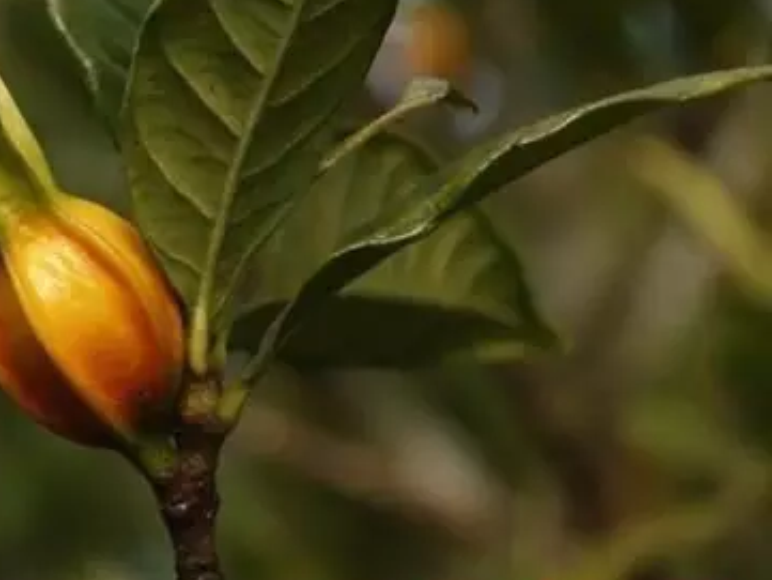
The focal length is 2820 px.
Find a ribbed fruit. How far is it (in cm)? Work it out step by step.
Pixel: (78, 324)
Edges: (26, 217), (131, 435)
Size in pixels = √((131 − 26)² + (435 − 217)²) = 242 px
True size ≈ 2.5 cm
Distance from the camera = focal length × true size ÷ size in pixels = 2820 × 2.5 ÷ 242 = 29.1 cm
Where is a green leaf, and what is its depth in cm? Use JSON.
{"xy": [261, 56], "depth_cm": 29.8}
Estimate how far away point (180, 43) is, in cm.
29.4
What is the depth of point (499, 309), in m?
0.349
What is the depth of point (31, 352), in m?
0.290
